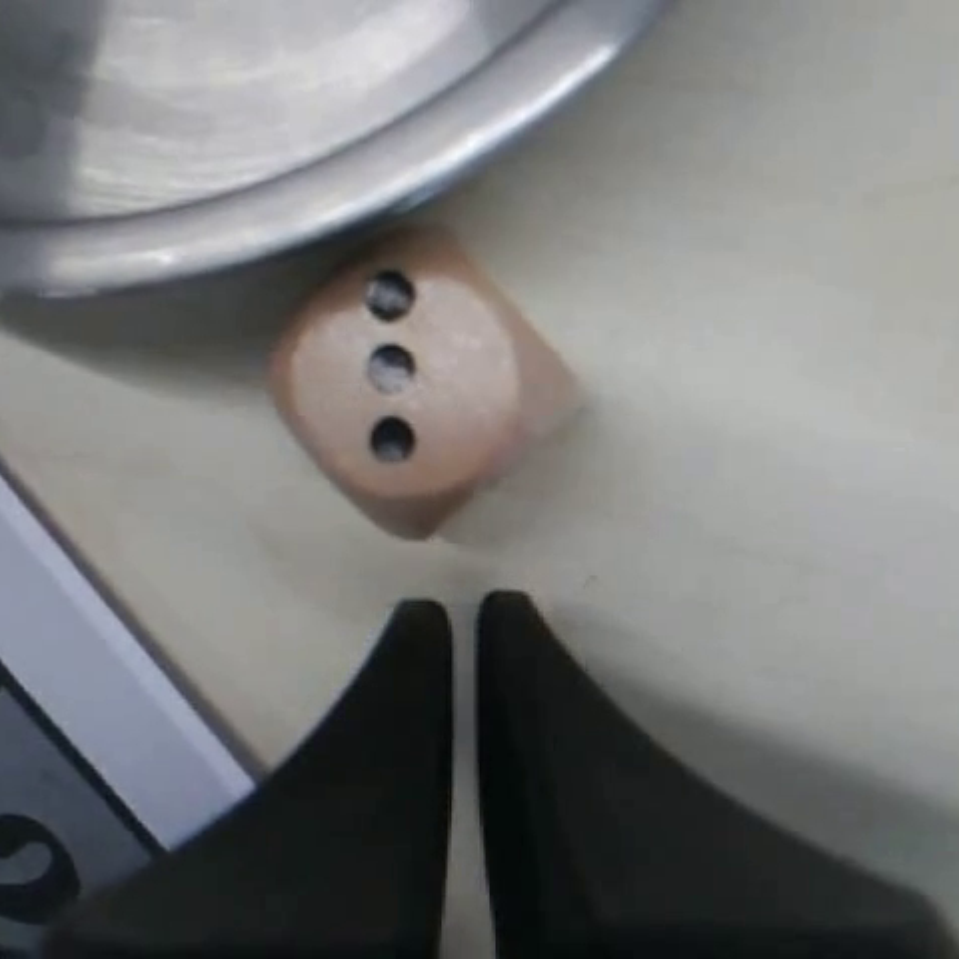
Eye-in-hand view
open gripper how much for the beige die?
Answer: 2.8 centimetres.
From where this photo was taken, how far away is the beige die?
Answer: 10.9 centimetres.
